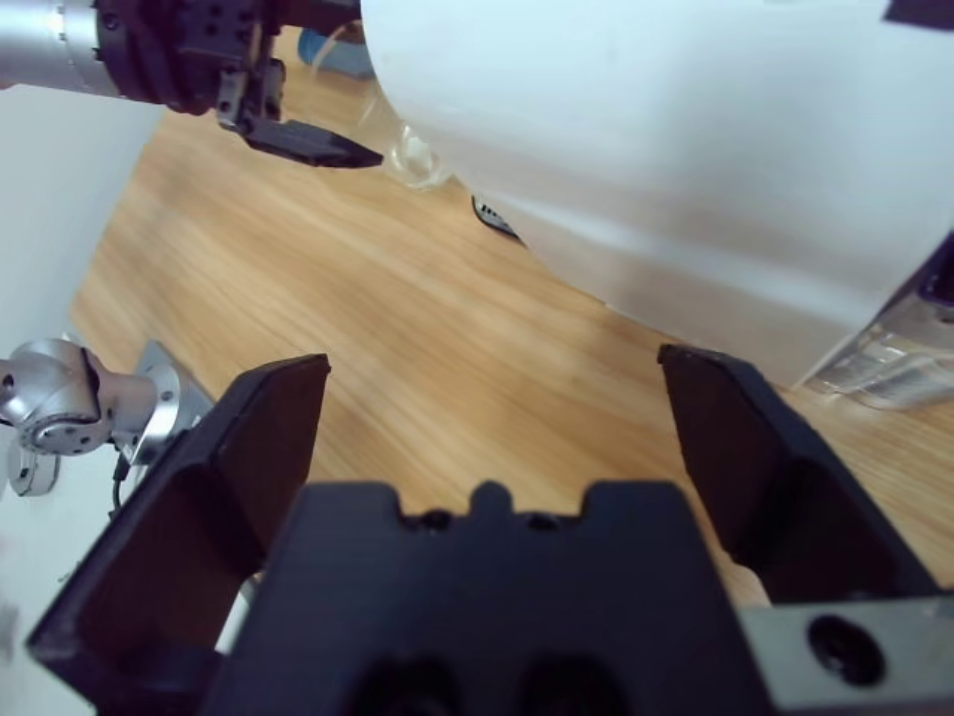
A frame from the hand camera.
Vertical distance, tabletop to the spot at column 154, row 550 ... 270 millimetres
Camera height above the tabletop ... 309 millimetres
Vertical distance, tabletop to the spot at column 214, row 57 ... 185 millimetres
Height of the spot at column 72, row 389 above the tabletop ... 115 millimetres
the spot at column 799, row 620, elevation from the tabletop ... 250 millimetres
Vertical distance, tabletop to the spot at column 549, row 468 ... 0 millimetres
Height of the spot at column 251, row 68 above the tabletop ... 170 millimetres
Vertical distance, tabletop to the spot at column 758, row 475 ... 214 millimetres
